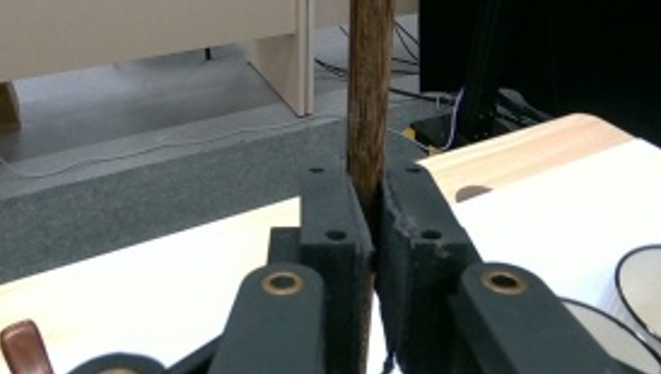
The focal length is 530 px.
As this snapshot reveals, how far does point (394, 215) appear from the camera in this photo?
9.0 centimetres

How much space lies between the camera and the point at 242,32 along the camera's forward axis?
1.630m

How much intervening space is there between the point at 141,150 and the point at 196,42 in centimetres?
41.7

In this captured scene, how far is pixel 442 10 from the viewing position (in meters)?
1.577

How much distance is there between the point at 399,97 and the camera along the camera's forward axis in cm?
205.4

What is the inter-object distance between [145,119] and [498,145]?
155.0 centimetres

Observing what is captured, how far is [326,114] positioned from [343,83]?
0.872 ft

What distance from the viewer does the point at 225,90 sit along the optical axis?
2.077 m

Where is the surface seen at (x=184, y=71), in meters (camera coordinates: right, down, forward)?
(-0.622, -0.494, 2.192)

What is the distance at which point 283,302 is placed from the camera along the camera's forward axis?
0.067 metres

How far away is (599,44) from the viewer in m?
1.369

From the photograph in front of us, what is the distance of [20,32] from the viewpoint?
4.320 feet

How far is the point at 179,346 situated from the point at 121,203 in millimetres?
1240

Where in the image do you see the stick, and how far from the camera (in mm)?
(375, 27), 86 mm

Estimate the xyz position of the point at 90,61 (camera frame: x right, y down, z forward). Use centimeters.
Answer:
(-68.2, -35.7, 144.9)

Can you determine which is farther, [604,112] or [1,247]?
[604,112]

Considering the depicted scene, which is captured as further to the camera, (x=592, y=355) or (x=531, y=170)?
(x=531, y=170)

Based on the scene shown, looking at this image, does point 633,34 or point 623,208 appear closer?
point 623,208
